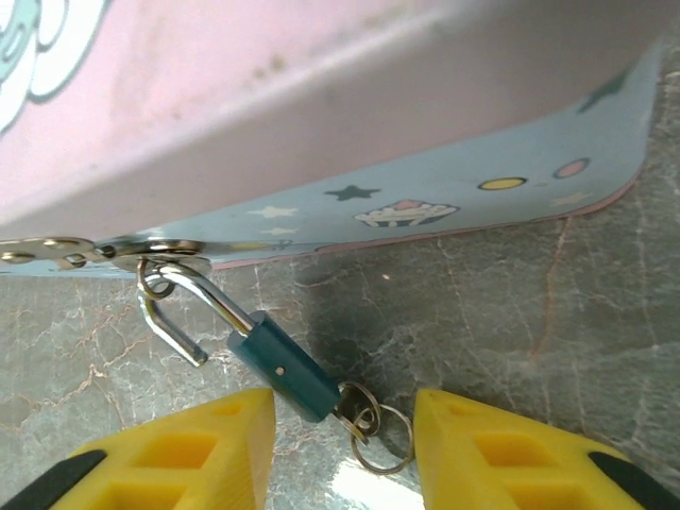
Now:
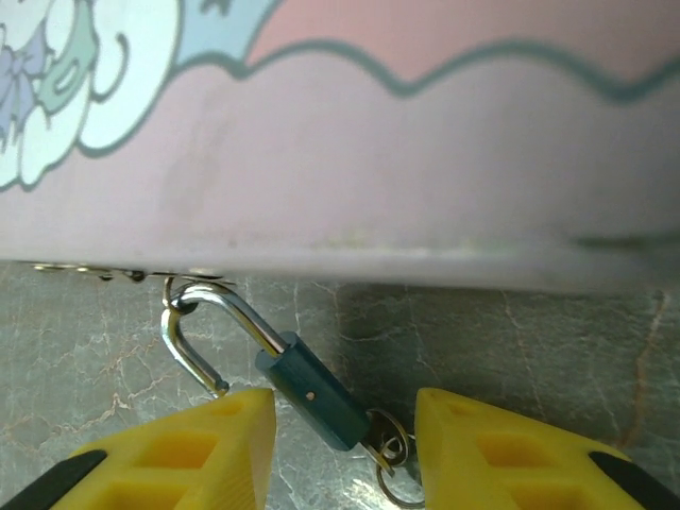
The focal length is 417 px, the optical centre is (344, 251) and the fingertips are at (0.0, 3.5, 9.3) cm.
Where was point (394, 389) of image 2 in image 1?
[343, 327]
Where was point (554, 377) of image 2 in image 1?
[478, 299]
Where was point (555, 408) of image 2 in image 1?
[480, 327]
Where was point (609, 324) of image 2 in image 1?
[524, 246]
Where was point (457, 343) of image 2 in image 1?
[396, 278]
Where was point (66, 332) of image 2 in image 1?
[42, 311]
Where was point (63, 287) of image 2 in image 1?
[38, 270]
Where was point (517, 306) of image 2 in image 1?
[448, 238]
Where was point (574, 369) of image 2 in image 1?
[495, 289]
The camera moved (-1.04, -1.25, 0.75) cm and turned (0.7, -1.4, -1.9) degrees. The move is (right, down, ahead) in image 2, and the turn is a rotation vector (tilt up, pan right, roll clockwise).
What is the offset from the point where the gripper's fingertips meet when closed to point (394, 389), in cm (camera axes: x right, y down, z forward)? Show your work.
Same point in image 1: (343, 327)
Lens distortion: small
With the camera's turn undone = (343, 327) rotated by (-0.7, 1.4, 1.9) degrees = (351, 332)
Parallax in y = 332 − 389 = -57 px
Pixels from centre = 332 − 251 = 81 px
Depth = (focal length × move down − pixels from centre × move ahead) ÷ parallax = (417 × (-1.25) − 81 × 0.75) ÷ (-57) = (-521.25 − 60.75) ÷ (-57) = -582 ÷ (-57) = 10.2 cm
Right of the camera = (x − centre x) × depth ÷ focal length = (394 − 344) × 10.2 ÷ 417 = 1.2 cm
Down from the camera = (y − centre y) × depth ÷ focal length = (389 − 251) × 10.2 ÷ 417 = 3.4 cm
Offset = (right, down, depth) − fingertips = (1.2, 3.4, 10.2) − (0.0, 3.5, 9.3) = (1.2, -0.1, 0.9) cm
Between the fingers? maybe
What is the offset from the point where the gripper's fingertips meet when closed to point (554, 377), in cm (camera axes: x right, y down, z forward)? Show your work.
Same point in image 1: (478, 299)
Lens distortion: small
With the camera's turn undone = (478, 299) rotated by (-0.7, 1.4, 1.9) degrees = (488, 309)
Parallax in y = 309 − 377 = -68 px
Pixels from centre = 309 − 251 = 58 px
Depth = (focal length × move down − pixels from centre × move ahead) ÷ parallax = (417 × (-1.25) − 58 × 0.75) ÷ (-68) = (-521.25 − 43.5) ÷ (-68) = -564.75 ÷ (-68) = 8.3 cm
Right of the camera = (x − centre x) × depth ÷ focal length = (554 − 344) × 8.3 ÷ 417 = 4.2 cm
Down from the camera = (y − centre y) × depth ÷ focal length = (377 − 251) × 8.3 ÷ 417 = 2.5 cm
Offset = (right, down, depth) − fingertips = (4.2, 2.5, 8.3) − (0.0, 3.5, 9.3) = (4.2, -1.0, -1.0) cm
Between the fingers? maybe
